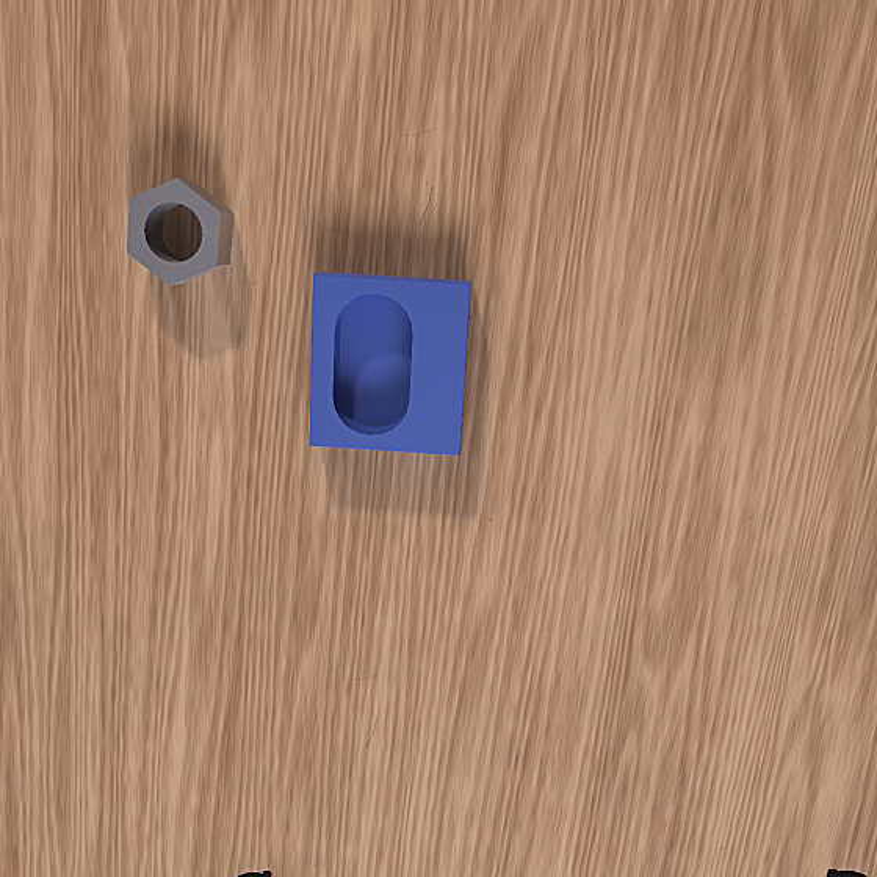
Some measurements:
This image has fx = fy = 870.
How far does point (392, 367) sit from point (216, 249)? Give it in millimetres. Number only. 75
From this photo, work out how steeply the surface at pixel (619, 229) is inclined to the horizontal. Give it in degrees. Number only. 0
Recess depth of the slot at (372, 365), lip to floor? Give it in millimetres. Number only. 14
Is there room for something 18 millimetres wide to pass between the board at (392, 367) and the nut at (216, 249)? yes
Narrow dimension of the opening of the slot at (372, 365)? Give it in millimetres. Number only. 28
